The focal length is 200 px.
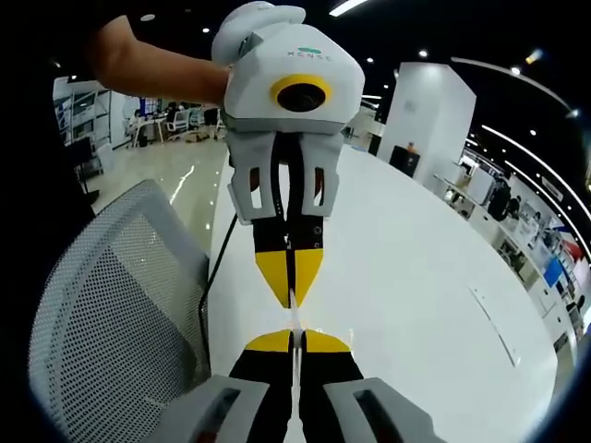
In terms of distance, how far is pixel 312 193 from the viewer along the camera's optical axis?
0.14m

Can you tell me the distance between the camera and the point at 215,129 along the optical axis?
400.6 centimetres

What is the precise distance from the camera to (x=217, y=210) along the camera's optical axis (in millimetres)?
417

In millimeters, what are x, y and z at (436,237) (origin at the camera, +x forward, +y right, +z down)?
(529, 466, 2)

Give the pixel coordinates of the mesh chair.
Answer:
(101, 332)

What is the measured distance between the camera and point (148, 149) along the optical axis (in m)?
3.40

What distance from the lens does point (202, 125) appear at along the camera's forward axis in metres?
3.90

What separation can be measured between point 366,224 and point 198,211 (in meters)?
1.81

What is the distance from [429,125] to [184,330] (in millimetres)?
2987

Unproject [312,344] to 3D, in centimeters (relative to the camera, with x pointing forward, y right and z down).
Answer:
(8.7, 0.8, 5.4)

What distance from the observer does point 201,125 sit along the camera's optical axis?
3887 mm

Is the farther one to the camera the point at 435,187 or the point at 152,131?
the point at 152,131

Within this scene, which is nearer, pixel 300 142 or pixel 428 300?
pixel 300 142

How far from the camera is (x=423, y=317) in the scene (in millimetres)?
275

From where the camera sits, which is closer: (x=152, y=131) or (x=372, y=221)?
(x=372, y=221)

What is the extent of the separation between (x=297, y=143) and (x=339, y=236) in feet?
1.02

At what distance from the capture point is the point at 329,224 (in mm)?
452

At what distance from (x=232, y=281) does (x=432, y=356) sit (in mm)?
345
